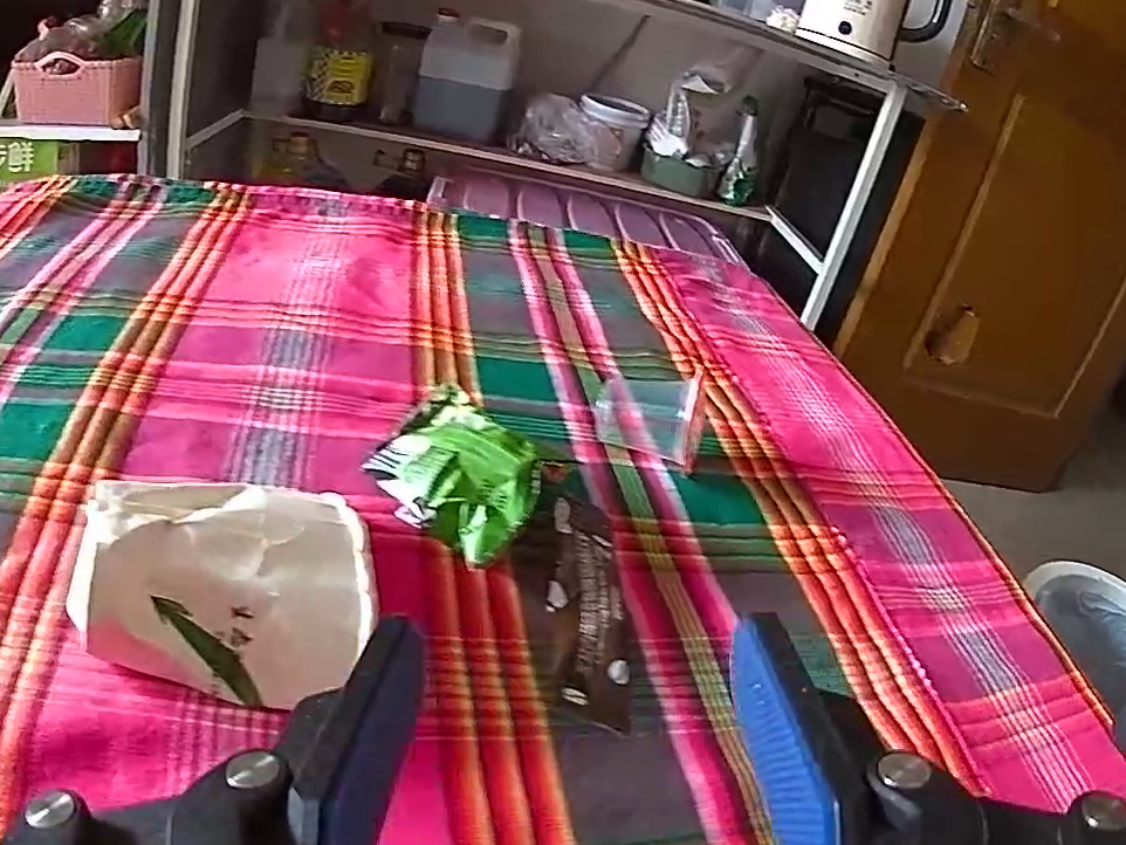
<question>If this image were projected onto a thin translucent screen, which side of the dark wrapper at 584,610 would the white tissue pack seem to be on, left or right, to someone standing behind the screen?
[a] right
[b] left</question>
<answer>a</answer>
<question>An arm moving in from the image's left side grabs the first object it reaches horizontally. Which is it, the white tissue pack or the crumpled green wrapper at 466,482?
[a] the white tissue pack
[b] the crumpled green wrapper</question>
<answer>a</answer>
